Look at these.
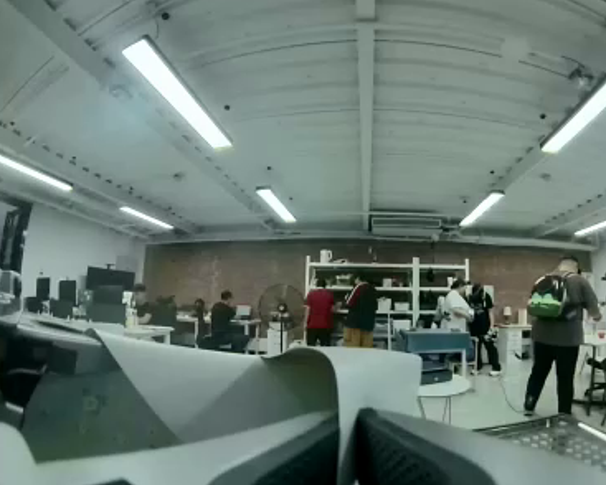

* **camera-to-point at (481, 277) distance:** 13 feet
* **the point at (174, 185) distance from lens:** 13 feet
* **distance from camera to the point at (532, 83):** 5 feet
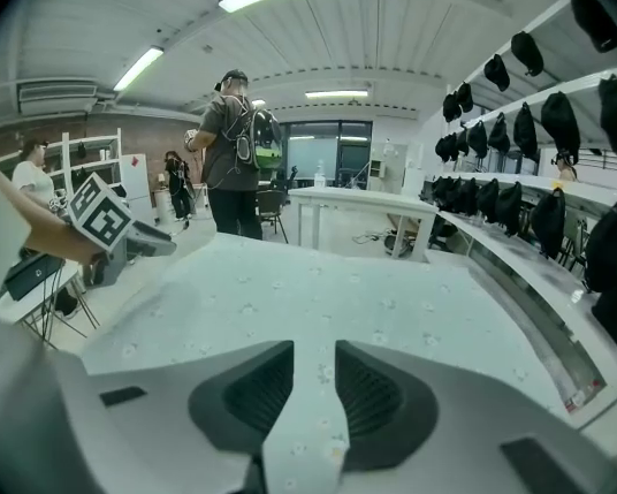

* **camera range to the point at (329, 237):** 8 feet
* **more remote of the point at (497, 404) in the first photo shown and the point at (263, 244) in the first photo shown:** the point at (263, 244) in the first photo shown
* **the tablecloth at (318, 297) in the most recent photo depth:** 1 foot
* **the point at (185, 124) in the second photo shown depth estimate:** 12 feet
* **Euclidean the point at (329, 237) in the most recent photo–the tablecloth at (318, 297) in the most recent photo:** 8 feet
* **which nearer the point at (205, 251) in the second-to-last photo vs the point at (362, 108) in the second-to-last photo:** the point at (362, 108) in the second-to-last photo
